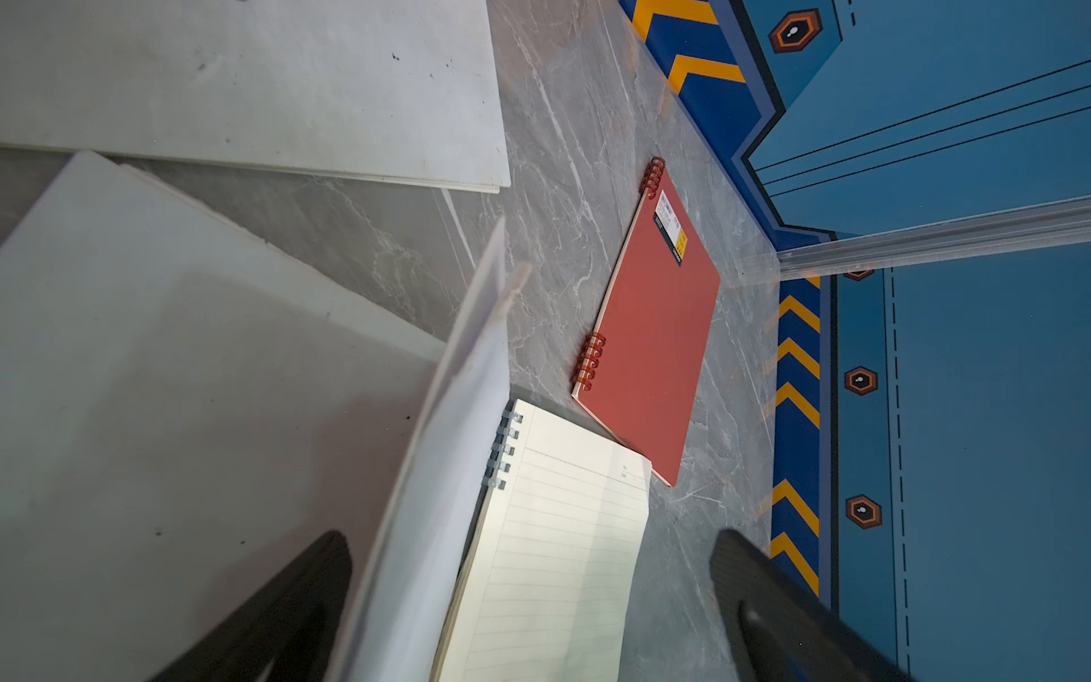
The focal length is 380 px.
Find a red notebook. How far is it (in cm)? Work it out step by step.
Pixel: (642, 356)
Edge pixels: (622, 443), (676, 190)
Apparent span = √((676 - 622)² + (443 - 190)²) = 259 px
Physical span ≈ 26.1 cm
Distance from the camera = focal length × physical span / apparent span = 380 × 26.1 / 259 = 38.3 cm
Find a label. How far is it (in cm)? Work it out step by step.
Pixel: (665, 216)
Edge pixels: (657, 202), (683, 254)
Apparent span = √((683 - 657)² + (254 - 202)²) = 58 px
Physical span ≈ 6.5 cm
Distance from the camera = focal length × physical span / apparent span = 380 × 6.5 / 58 = 42.6 cm
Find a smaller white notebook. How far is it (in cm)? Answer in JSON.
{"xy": [536, 621], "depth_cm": 25.5}
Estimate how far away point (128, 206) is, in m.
0.133
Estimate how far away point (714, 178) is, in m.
0.508
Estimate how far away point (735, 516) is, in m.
0.507
